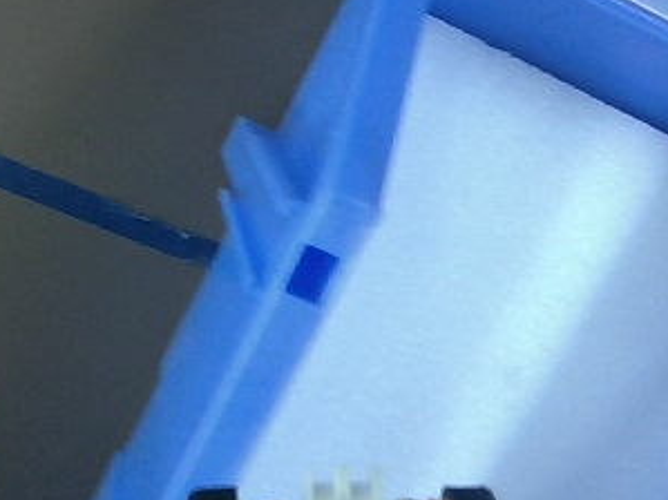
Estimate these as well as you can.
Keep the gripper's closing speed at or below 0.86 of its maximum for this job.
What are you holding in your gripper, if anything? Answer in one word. Nothing
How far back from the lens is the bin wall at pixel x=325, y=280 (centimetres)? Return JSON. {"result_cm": 20.2}
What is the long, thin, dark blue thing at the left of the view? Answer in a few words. A strap or cable
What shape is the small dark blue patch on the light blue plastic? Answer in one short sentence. It is roughly a rectangle.
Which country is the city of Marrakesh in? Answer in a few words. Morocco
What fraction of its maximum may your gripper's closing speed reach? 0.86 of its maximum
